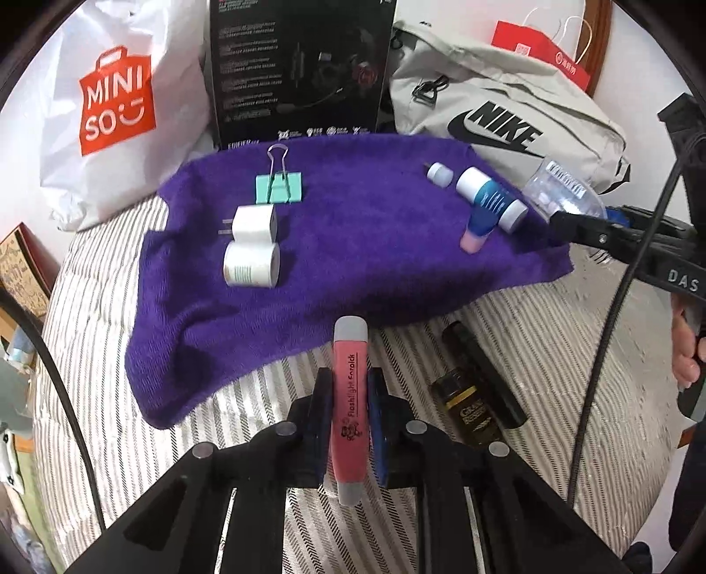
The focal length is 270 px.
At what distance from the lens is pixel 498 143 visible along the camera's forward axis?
25.9 centimetres

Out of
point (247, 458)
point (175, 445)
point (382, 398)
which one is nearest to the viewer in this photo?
point (247, 458)

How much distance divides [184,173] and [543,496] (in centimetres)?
31.1

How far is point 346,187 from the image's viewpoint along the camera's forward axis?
24.3 centimetres

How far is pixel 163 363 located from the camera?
0.336ft

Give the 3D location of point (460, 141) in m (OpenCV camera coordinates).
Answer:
(0.143, -0.211, 0.279)

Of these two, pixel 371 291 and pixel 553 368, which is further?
pixel 553 368

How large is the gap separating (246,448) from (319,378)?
4.7cm

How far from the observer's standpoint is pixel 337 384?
11.5cm

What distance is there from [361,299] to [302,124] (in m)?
0.271

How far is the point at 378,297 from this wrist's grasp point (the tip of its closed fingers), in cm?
4.3

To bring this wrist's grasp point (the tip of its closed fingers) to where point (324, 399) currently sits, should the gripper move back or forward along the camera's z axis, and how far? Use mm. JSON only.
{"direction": "back", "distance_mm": 35}

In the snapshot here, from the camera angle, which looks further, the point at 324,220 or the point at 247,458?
the point at 324,220

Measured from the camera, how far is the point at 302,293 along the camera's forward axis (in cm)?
17.4

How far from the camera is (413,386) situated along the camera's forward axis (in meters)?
0.152

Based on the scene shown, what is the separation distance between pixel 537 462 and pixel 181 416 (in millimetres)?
223

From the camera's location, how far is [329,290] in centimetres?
17.8

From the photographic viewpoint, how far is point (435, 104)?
0.267 metres

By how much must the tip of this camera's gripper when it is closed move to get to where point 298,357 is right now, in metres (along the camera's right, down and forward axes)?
(-0.029, -0.005, 0.026)

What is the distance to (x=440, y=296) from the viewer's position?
0.515ft

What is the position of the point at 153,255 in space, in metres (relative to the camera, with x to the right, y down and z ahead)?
(-0.127, -0.033, 0.141)

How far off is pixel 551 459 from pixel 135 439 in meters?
0.271

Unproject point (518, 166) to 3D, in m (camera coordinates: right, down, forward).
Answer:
(0.219, -0.181, 0.266)

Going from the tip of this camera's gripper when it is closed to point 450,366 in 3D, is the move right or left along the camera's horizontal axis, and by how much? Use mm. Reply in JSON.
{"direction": "right", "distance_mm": 64}

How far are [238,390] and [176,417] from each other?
0.041 metres

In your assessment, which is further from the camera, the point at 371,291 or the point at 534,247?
the point at 534,247

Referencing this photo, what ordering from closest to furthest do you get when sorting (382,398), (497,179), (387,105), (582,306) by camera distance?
(382,398)
(582,306)
(497,179)
(387,105)
